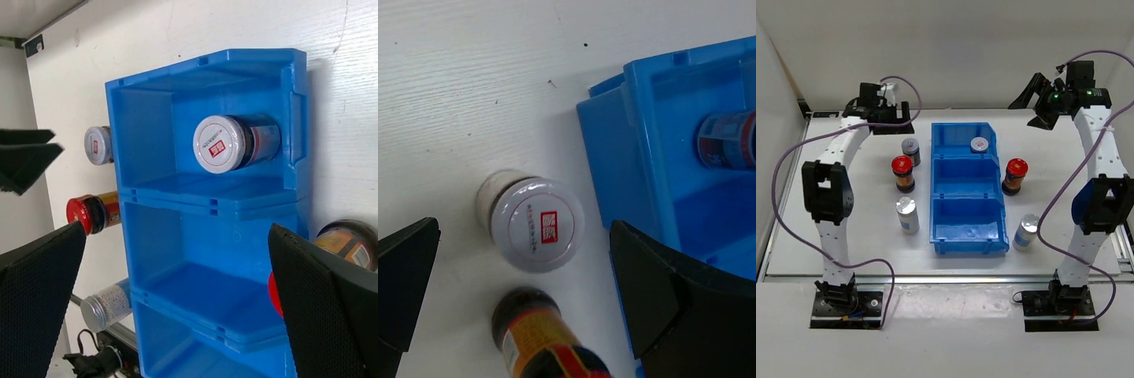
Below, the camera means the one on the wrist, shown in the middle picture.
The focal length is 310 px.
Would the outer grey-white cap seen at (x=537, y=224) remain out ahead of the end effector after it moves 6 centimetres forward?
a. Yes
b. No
b
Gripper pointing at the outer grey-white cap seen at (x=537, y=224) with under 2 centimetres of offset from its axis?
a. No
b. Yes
a
